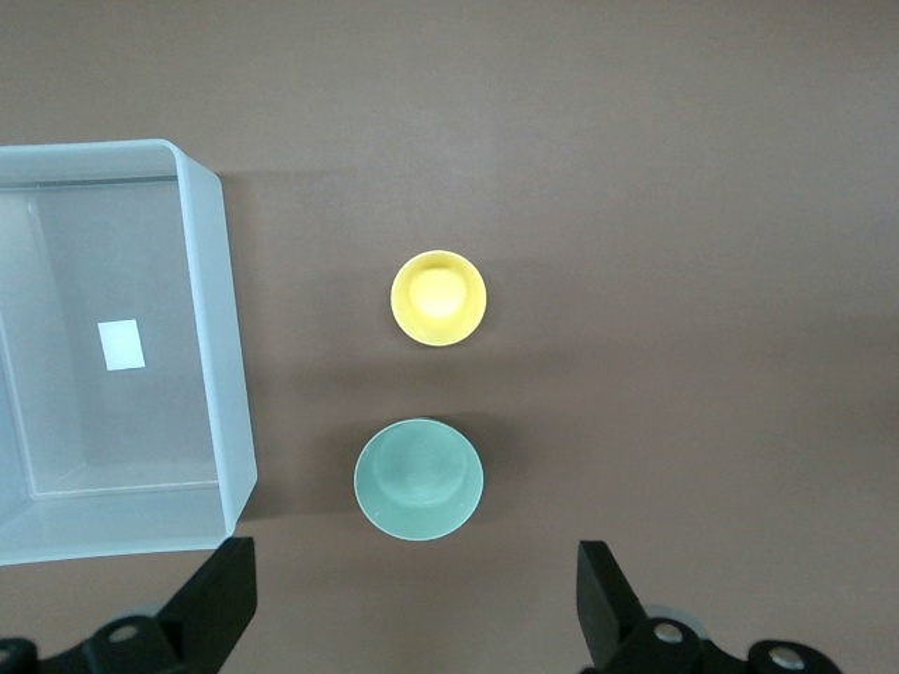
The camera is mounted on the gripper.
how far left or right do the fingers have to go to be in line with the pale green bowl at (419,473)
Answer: Left: 2.5 cm.
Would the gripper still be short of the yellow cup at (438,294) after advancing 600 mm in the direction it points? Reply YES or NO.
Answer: NO.
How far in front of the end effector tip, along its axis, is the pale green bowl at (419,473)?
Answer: About 38.0 cm.
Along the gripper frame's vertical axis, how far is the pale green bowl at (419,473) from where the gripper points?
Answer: Down: 10.4 cm.
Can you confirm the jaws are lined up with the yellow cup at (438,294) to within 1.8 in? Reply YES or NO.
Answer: NO.
